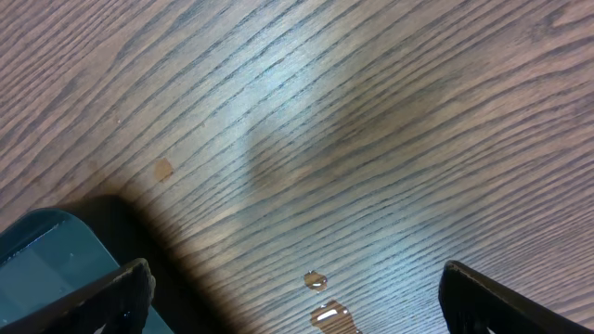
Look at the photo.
Tell me by how much the surface at (365,306) is farther from the camera than the table seen at (372,110). I need it in mm. No need to be exact.
Answer:
29 millimeters.
Work out how far the surface at (141,195) is from the camera's viewpoint. I need it in mm. No need to be exact.
Answer:
198 millimeters.
Report the depth value at the surface at (226,94). I need it in mm. No need to be exact.
Answer:
179 millimeters.
In the actual world, the surface at (59,56) is how far from the table seen at (372,110) (mm)? No need to be exact.
Answer:
191 millimeters.
Looking at this photo, what's the depth of the surface at (569,238) (mm)? No need to be exact.
Answer:
182 millimeters.
What's the distance to the surface at (256,305) from the camera position (mm)? No need to be exact.
Answer:
209 millimeters.
Are the camera and the surface at (142,248) separated by more than 100 millimeters? True or false?
Answer:
True.
